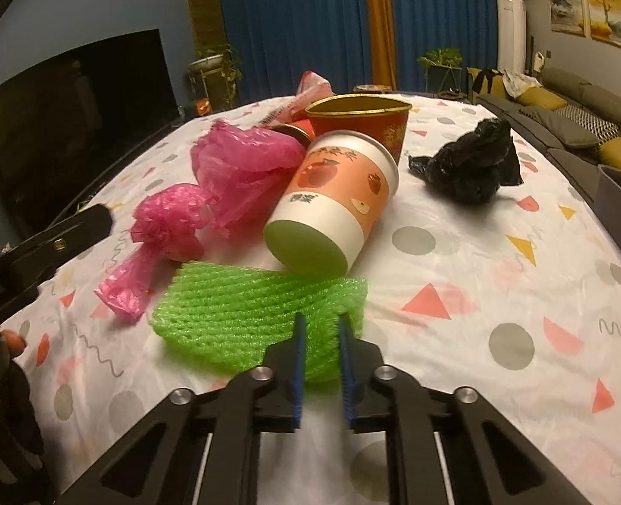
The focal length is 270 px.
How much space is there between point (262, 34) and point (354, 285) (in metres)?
3.473

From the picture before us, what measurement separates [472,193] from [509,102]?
231.4 cm

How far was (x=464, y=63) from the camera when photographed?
2.151 meters

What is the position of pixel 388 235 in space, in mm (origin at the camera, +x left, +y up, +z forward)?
(-57, 13, 189)

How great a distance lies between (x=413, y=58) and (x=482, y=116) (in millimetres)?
2837

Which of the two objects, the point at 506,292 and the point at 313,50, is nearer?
the point at 506,292

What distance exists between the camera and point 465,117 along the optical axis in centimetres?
40.1

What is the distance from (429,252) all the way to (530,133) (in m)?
1.752

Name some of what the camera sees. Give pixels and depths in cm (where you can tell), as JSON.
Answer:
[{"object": "larger pink bag", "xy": [245, 166], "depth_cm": 17.2}, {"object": "red bowl", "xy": [357, 118], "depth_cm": 16.1}, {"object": "paper cup", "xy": [332, 205], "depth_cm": 13.4}, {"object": "bench", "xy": [473, 278], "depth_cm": 15.0}, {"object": "green foam net", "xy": [254, 317]}, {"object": "black bag", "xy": [469, 170], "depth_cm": 18.2}]

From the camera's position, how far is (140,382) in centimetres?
12.5

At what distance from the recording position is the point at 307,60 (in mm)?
2543

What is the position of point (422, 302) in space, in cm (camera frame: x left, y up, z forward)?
(-6.5, -2.9, 14.4)

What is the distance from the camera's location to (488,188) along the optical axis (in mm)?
181

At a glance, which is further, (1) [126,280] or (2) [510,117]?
(2) [510,117]

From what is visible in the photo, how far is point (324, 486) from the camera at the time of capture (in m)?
0.081

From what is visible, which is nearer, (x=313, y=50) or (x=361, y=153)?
(x=361, y=153)

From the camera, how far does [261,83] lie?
9.205 ft

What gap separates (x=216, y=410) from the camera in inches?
2.61
